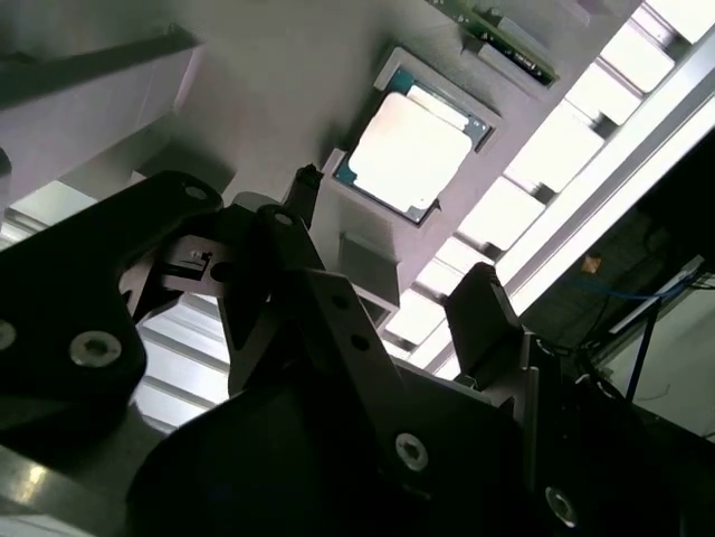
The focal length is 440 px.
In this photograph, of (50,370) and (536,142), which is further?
(536,142)

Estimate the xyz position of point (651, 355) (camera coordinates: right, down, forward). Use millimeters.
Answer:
(765, 231, 1133)

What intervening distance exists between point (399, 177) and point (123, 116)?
109 millimetres

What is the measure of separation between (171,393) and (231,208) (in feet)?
0.754

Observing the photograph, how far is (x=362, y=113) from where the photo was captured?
19.5cm

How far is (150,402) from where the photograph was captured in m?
0.304

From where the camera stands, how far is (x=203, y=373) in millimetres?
290

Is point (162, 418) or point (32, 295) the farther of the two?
point (162, 418)

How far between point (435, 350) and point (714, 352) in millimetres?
1230

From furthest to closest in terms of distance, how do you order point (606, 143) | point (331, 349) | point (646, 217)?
point (646, 217) → point (606, 143) → point (331, 349)

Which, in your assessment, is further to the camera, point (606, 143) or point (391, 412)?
point (606, 143)

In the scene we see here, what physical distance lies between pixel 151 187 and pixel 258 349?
44 millimetres

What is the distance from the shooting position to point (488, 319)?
0.436 feet

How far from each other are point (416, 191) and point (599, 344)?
1120 mm

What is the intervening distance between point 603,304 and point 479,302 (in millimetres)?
1224

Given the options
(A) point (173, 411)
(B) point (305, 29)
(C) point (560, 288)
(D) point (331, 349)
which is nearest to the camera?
(D) point (331, 349)

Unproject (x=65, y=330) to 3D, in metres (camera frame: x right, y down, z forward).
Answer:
(-0.042, 0.009, 0.062)

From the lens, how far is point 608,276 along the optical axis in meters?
1.140

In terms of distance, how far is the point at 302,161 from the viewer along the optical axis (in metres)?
0.207

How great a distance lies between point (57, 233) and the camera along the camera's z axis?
0.256 ft

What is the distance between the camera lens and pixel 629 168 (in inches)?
8.33

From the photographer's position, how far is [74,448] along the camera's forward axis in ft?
0.186

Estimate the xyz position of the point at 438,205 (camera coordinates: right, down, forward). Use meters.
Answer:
(0.039, -0.029, 0.210)
